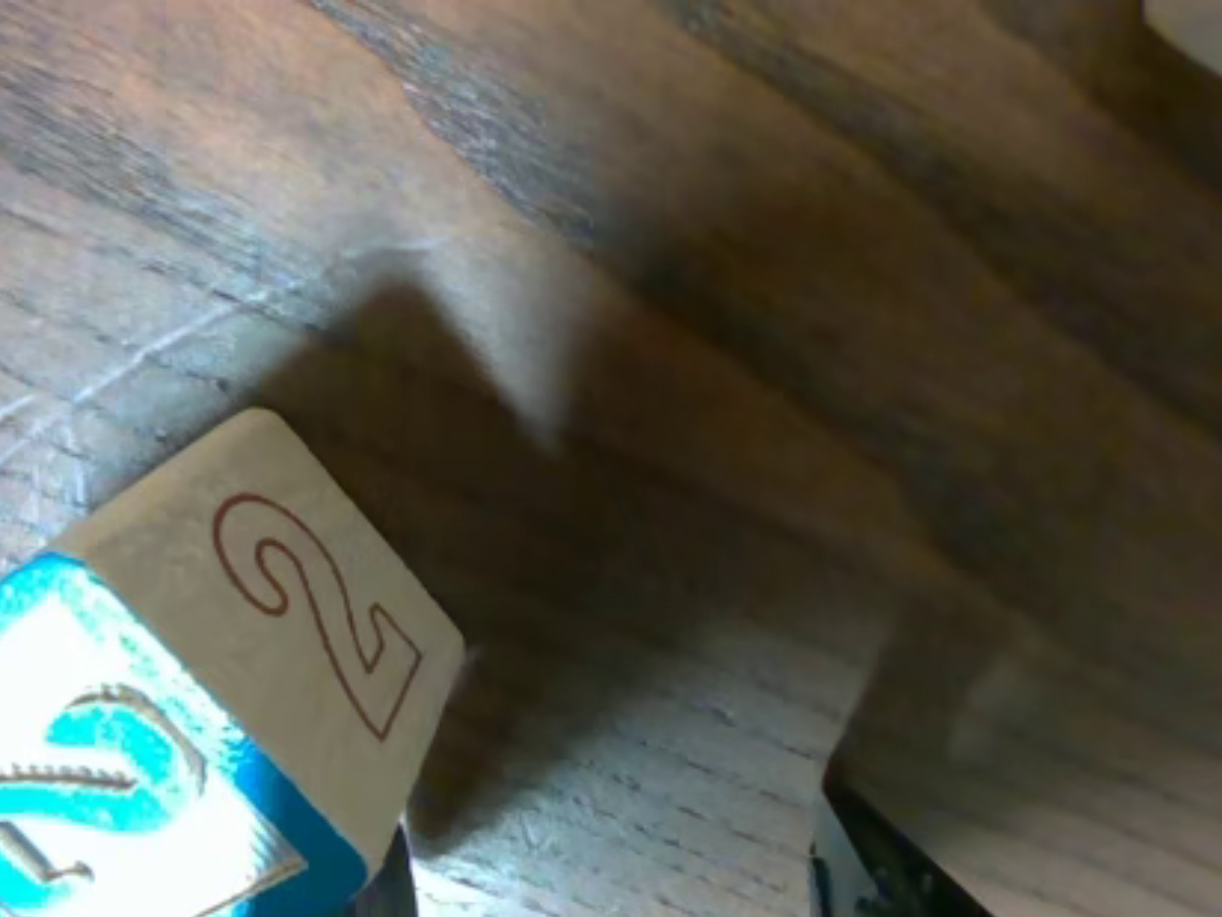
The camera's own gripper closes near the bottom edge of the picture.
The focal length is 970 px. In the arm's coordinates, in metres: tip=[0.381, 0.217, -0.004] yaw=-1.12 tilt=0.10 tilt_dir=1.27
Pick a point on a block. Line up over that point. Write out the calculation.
Block: pixel (123, 761)
Going straight down, the gripper lands at: (585, 851)
Offset right in the picture ≈ -0.028 m
Offset up in the picture ≈ 0.030 m
Picture right, in the arm's axes = (cos(yaw), sin(yaw)) = (cos(-1.12), sin(-1.12)) = (0.436, -0.900)
Picture up, in the arm's axes = (-sin(yaw), cos(yaw)) = (0.900, 0.436)
Move = offset right × picture right + offset up × picture up = -0.028 × (0.436, -0.900) + 0.030 × (0.900, 0.436) = (0.015, 0.038) m
Target = tip + move = (0.381, 0.217) + (0.015, 0.038) = (0.396, 0.255) m
Distance to move = √(0.015² + 0.038²) = 0.041 m
Lined up already (within 0.02 m)? 0.041 ≥ 0.02, so no
